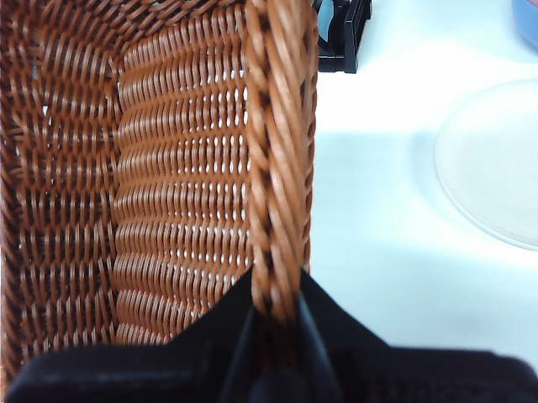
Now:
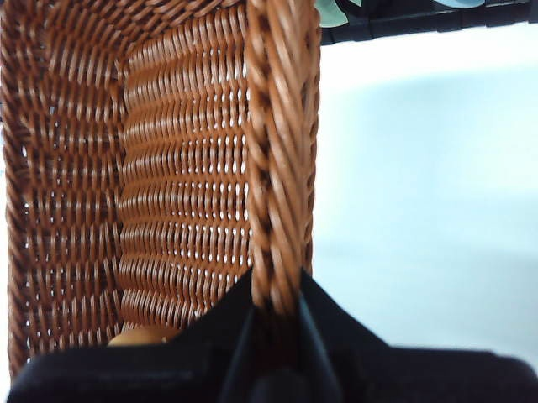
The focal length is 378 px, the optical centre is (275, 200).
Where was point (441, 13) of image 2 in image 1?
hidden
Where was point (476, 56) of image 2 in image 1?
hidden
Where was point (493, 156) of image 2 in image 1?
[321, 161]
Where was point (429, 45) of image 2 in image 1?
hidden
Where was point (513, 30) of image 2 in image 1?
[339, 79]
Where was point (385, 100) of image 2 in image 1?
hidden
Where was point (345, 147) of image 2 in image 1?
hidden
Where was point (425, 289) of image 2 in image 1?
hidden
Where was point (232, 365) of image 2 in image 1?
on the gripper
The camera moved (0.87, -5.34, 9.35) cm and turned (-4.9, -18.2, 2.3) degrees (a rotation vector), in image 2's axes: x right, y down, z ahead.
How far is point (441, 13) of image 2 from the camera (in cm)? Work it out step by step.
Same point in image 1: hidden, so can't triangulate
Depth ≈ 39.3 cm
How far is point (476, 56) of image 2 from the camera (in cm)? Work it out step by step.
Same point in image 1: hidden, so can't triangulate
Depth ≈ 37.7 cm
